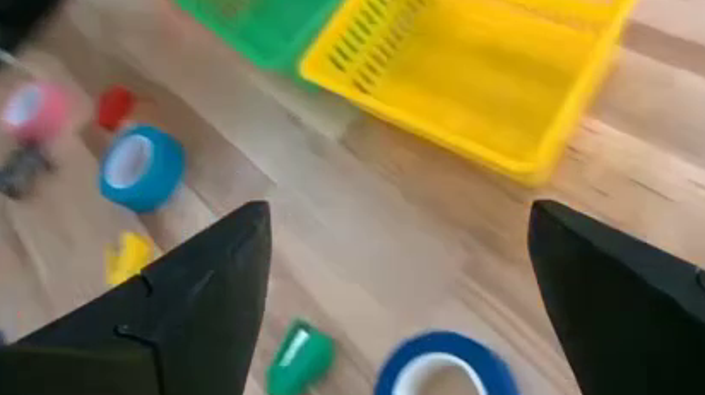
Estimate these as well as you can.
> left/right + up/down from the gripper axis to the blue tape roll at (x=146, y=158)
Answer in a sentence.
The sideways and vertical offset from the gripper's axis to the blue tape roll at (x=146, y=158) is 16.7cm to the left and 10.9cm down.
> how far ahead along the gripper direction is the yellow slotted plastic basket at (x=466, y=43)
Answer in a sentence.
The forward offset of the yellow slotted plastic basket at (x=466, y=43) from the gripper's fingertips along the approach axis is 24.4cm.
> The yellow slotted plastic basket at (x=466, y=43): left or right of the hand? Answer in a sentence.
With respect to the fingers, the yellow slotted plastic basket at (x=466, y=43) is located on the right.
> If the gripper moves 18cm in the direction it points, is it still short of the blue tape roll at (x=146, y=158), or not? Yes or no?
yes
